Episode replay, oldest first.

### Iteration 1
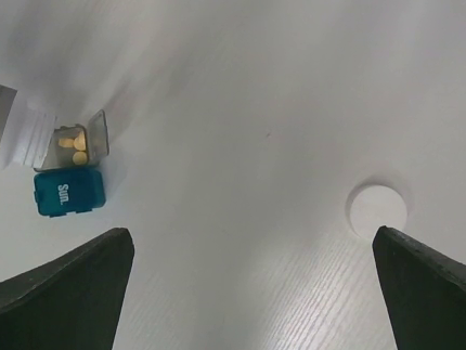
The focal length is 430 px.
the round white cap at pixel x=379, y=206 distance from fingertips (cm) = 16.4

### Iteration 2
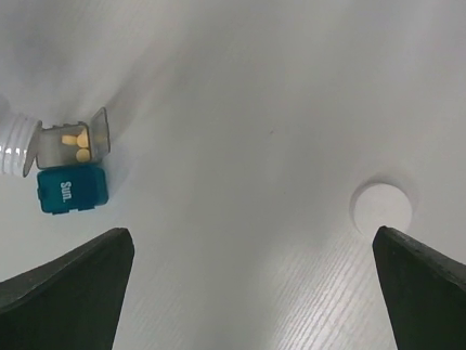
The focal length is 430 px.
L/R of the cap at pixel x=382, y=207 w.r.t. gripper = right
